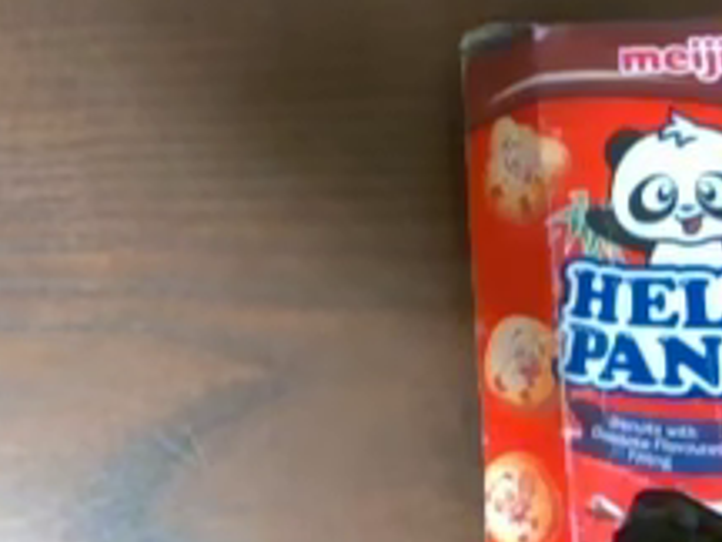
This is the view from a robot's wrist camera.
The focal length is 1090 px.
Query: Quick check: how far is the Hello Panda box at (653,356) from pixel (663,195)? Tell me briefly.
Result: Close to 3.4 cm.
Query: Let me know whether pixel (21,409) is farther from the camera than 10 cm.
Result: yep
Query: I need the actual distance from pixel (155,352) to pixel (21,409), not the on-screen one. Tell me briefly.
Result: Best guess: 3.7 cm.
